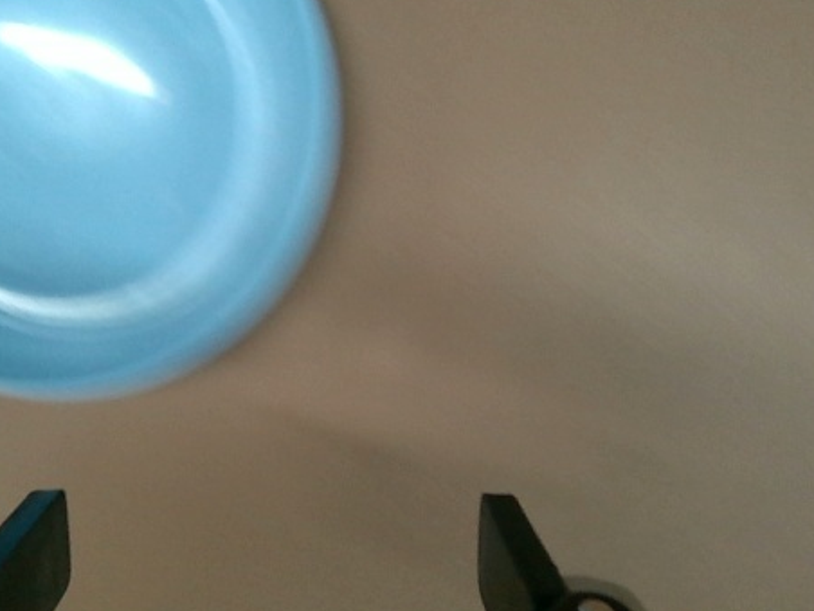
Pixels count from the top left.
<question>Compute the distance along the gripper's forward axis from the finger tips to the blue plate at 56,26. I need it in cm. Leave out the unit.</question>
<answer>9.8</answer>
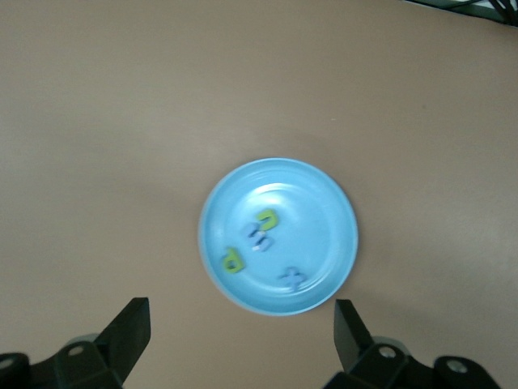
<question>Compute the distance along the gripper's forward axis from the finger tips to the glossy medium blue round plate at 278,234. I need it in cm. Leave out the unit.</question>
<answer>25.2</answer>
